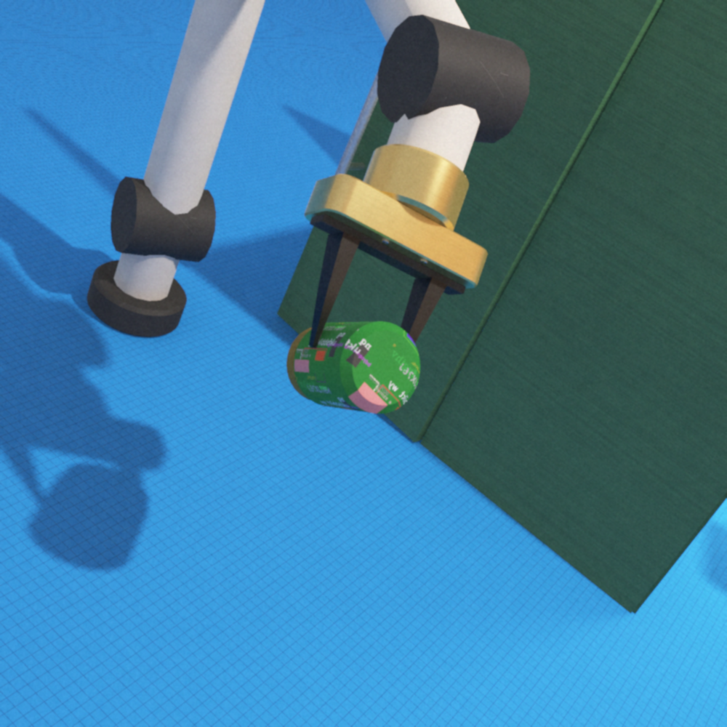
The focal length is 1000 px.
estimated depth of the jar @ x=355, y=366: 0.65 metres
the spot at x=689, y=552 compared to the spot at x=399, y=390, nearer: The spot at x=399, y=390
distance from camera to the spot at x=667, y=51: 0.85 metres
depth at the spot at x=412, y=110: 0.71 metres
depth to the spot at x=130, y=1: 1.92 metres
